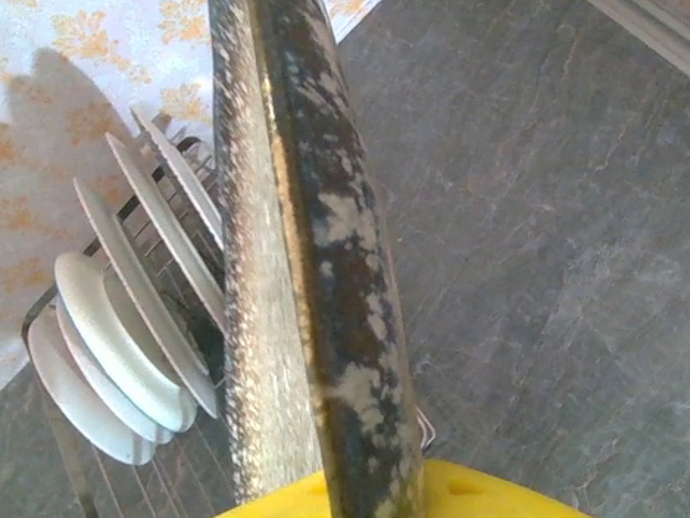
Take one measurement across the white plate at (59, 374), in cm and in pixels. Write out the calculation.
Real size ~ 16.0 cm
Opposite edges: (30, 327), (135, 463)
Size in the image = sqrt((135 - 30)**2 + (463 - 327)**2) = 172 px
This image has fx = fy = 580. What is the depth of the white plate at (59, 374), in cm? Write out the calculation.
Depth = focal length * real size / size in the image = 580 * 16.0 / 172 = 54.0 cm
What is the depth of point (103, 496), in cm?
67.4
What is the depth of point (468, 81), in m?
0.598
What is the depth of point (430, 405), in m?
0.535
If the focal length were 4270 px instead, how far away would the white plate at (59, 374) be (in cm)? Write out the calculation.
Depth = focal length * real size / size in the image = 4270 * 16.0 / 172 = 397.2 cm
